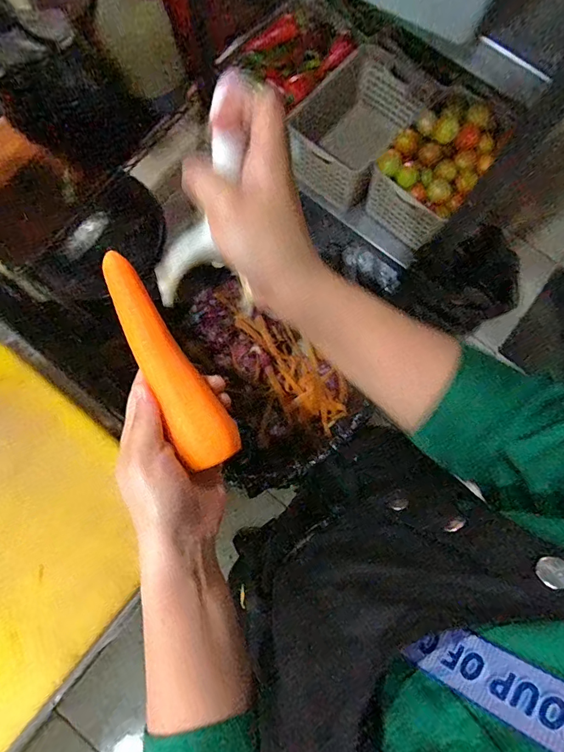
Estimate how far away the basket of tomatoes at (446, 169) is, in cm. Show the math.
Endpoints: (484, 100), (383, 228)
Actual span ≈ 31.9 cm
Span in the image = √((484 - 383)² + (228 - 100)²) = 163 px
Focal length ≈ 420 px
Depth = focal length × actual span / span in the image = 420 × 31.9 / 163 = 82.2 cm
